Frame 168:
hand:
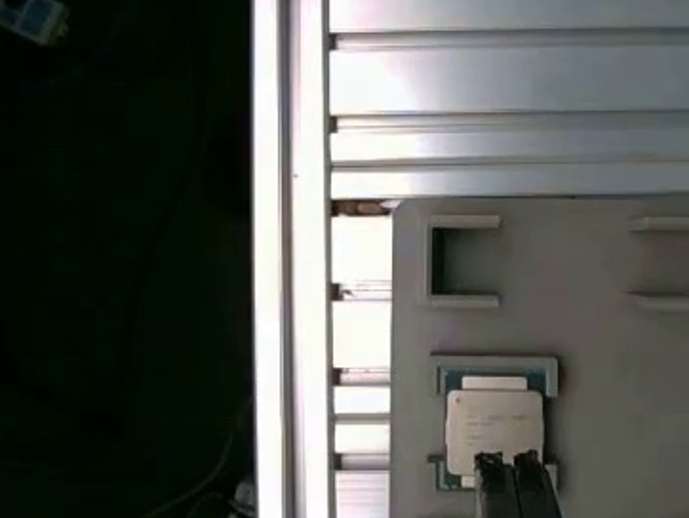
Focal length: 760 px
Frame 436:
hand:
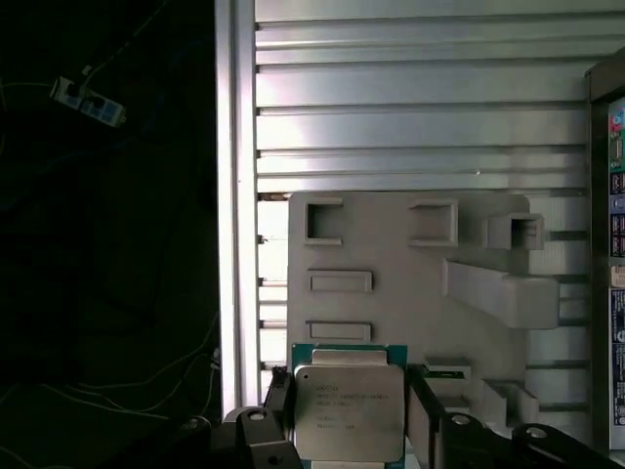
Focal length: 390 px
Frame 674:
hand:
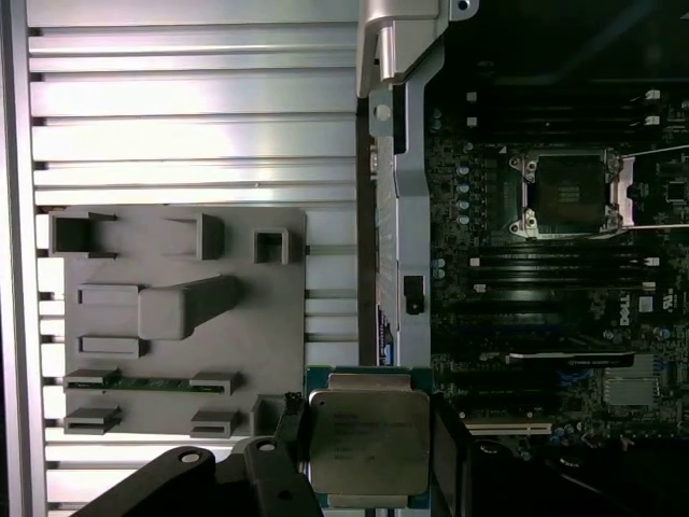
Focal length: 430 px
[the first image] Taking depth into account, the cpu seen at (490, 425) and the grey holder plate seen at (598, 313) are 7.1 cm apart.
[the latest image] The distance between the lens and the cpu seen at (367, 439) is 14.7 cm.
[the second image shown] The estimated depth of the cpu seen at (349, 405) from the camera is 14.6 cm.
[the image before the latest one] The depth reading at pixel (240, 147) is 36.5 cm.
